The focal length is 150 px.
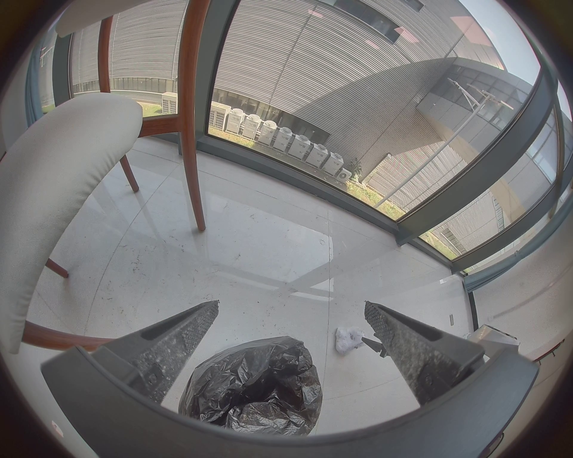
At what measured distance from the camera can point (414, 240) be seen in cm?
107.1

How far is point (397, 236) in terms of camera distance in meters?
1.013

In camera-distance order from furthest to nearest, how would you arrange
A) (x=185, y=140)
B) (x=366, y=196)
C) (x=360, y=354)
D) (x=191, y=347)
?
1. (x=366, y=196)
2. (x=360, y=354)
3. (x=185, y=140)
4. (x=191, y=347)

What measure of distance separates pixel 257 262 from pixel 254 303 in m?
0.146

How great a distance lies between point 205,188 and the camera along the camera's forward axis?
1.990ft

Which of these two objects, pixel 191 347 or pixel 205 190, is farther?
pixel 205 190

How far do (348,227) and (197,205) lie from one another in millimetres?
766

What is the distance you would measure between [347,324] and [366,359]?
203mm

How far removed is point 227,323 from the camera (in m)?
0.408

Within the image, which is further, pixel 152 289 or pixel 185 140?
pixel 152 289

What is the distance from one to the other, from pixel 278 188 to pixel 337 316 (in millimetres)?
655

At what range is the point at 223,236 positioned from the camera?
0.545m

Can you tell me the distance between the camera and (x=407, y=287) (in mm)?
831

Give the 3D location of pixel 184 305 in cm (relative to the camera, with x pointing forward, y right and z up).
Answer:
(38.2, -30.1, -22.7)

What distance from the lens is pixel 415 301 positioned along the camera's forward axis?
0.797 m

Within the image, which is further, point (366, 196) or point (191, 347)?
point (366, 196)

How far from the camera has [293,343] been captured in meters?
0.240

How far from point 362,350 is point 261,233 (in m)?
0.666

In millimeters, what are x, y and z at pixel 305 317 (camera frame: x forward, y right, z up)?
(514, 71, -321)

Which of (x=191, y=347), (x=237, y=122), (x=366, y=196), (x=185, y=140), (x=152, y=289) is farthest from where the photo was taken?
(x=366, y=196)

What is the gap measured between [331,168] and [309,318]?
730 millimetres

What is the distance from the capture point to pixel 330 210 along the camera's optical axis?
863 millimetres

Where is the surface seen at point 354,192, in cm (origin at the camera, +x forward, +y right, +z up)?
(89.4, 41.8, 22.5)
